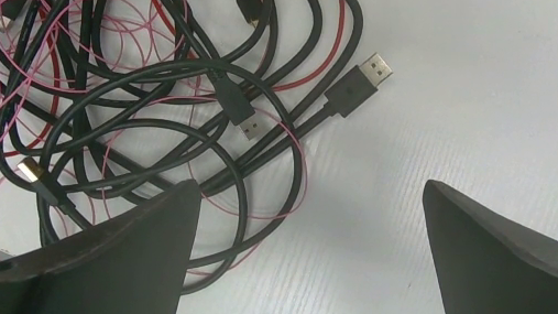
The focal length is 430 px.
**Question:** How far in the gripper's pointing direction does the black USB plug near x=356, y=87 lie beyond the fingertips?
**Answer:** Roughly 10.7 cm.

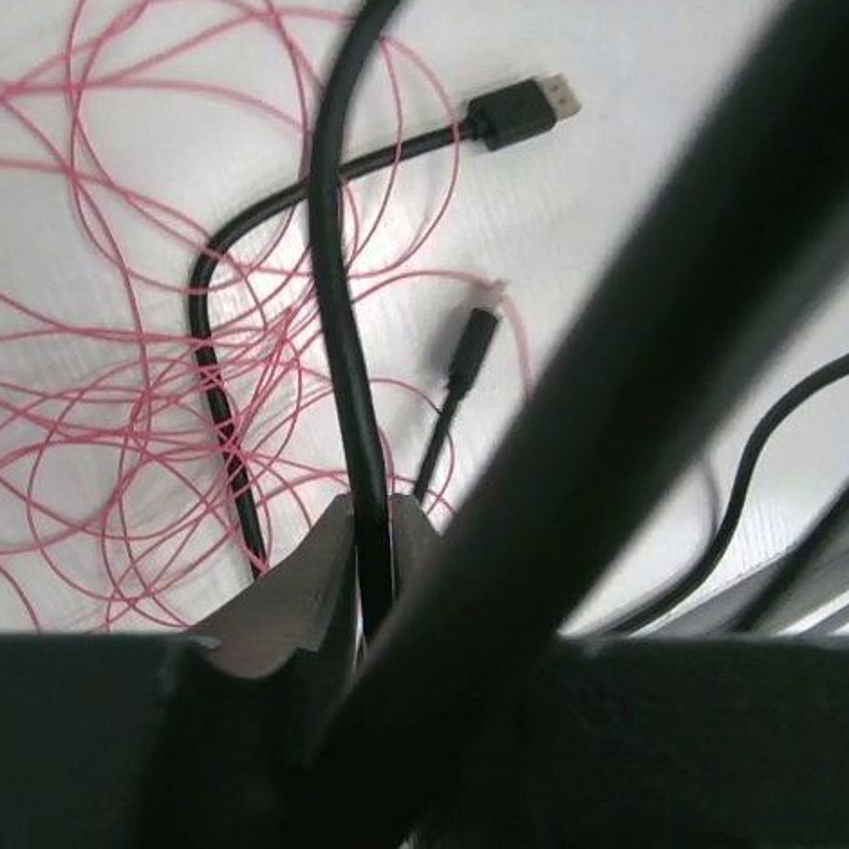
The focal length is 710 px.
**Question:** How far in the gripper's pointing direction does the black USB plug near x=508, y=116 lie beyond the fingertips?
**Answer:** Roughly 16.2 cm.

